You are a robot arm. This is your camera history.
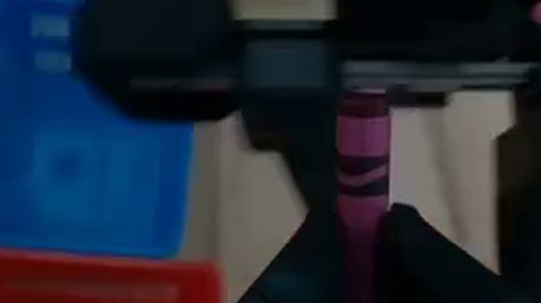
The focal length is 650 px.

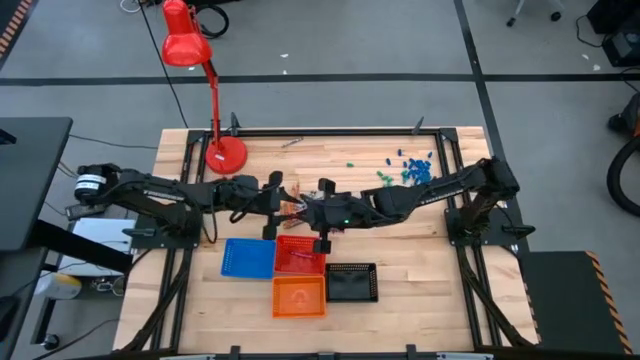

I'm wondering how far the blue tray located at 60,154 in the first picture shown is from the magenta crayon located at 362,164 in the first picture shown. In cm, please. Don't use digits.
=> thirty centimetres
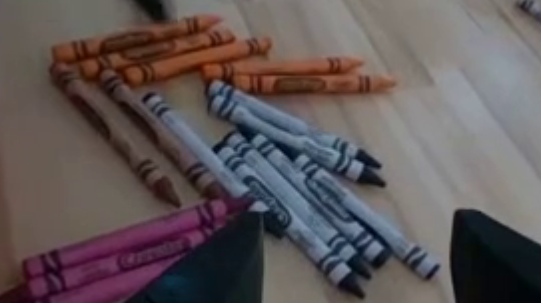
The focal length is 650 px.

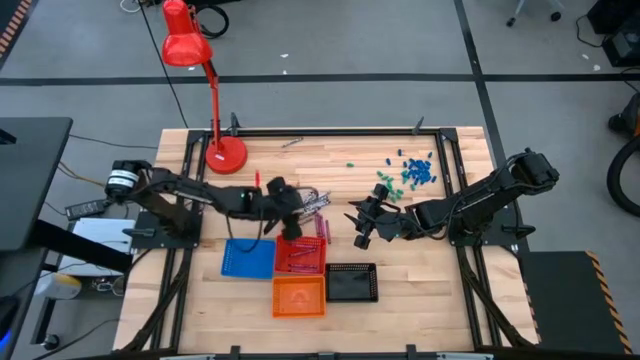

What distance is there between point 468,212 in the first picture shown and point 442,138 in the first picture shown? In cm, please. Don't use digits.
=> five centimetres
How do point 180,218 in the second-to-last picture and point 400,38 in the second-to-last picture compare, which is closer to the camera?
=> point 180,218 in the second-to-last picture
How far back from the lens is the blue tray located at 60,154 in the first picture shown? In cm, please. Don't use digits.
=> thirty-six centimetres
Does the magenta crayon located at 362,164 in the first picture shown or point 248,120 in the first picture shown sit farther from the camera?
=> point 248,120 in the first picture shown
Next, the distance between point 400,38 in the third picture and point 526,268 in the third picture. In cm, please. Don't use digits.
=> thirty-two centimetres
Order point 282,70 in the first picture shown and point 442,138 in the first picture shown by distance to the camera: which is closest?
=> point 282,70 in the first picture shown
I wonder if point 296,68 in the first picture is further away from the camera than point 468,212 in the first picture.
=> no
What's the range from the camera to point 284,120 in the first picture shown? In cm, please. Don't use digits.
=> sixteen centimetres
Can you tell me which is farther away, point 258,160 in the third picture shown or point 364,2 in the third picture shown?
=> point 364,2 in the third picture shown
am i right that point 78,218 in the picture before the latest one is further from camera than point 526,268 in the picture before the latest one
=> yes
